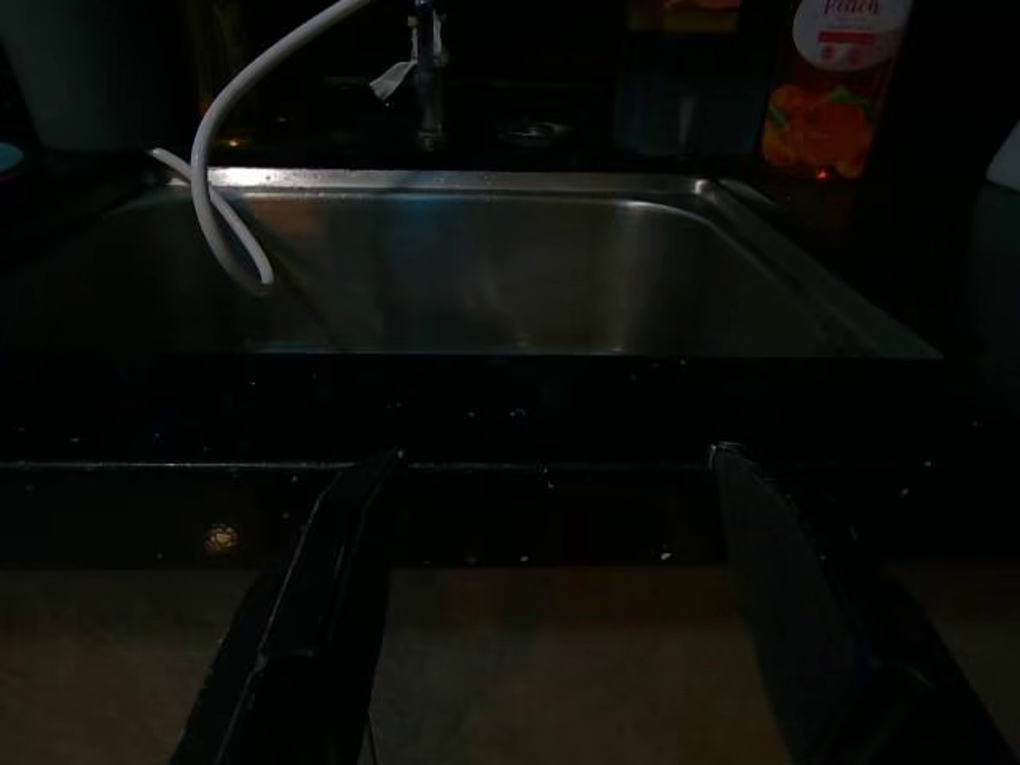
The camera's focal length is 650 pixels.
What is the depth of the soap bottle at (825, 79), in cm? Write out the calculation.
Real size ≈ 8.2 cm
Edges: (783, 67), (884, 96)
Apparent size = √((884 − 783)² + (96 − 67)²) = 105 px
Distance from the camera = focal length × real size ÷ apparent size = 650 × 8.2 ÷ 105 = 50.8 cm
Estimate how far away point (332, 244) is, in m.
0.639
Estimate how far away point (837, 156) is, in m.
0.542
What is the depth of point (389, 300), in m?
0.670
